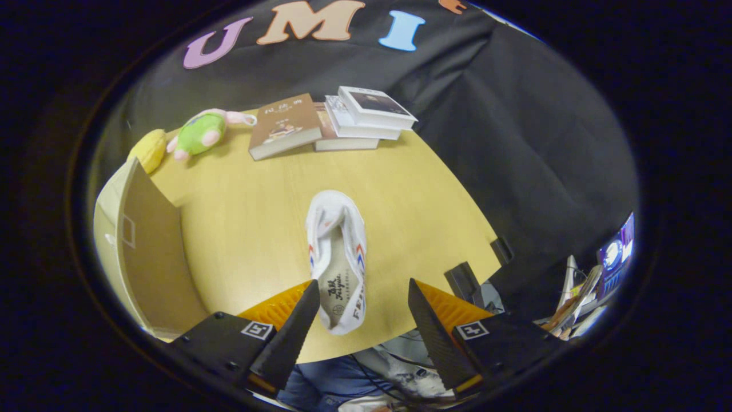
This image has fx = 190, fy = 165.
Compute the depth of the point at (307, 269) in camera coordinates. Roughly is fine.

266 mm

If you stretched a string from the point at (307, 269) straight to the point at (393, 236), how long would it be? Roughly is fine.

167 mm

The point at (299, 209) is how far from the camera? Roughly is fine.

322 mm

Looking at this photo, what's the depth of the point at (406, 209)? Roughly is fine.

385 mm

Between the point at (393, 236) and the point at (287, 242), what's closest to the camera?

the point at (287, 242)

How far are the point at (406, 209) and the point at (287, 242) from each other? Roughly is fine.

243 mm

